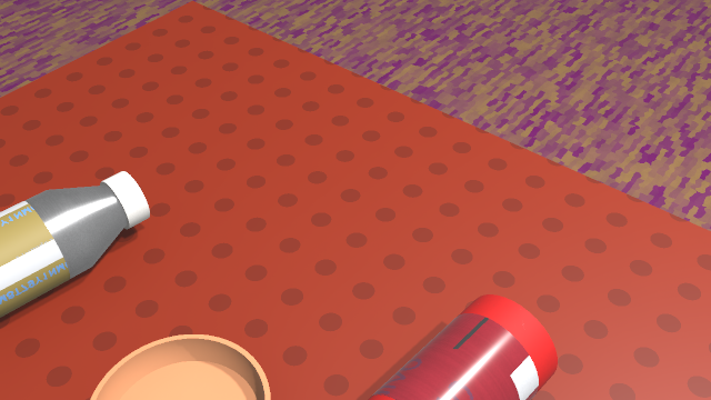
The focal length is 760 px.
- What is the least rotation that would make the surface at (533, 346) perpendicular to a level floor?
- About 49 deg.
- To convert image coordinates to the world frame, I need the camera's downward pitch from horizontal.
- About 43 deg.
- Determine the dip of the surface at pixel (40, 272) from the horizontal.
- About 81 deg.
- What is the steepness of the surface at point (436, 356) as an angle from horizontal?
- About 26 deg.
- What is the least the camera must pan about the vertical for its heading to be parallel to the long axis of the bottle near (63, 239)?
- About 49 deg.
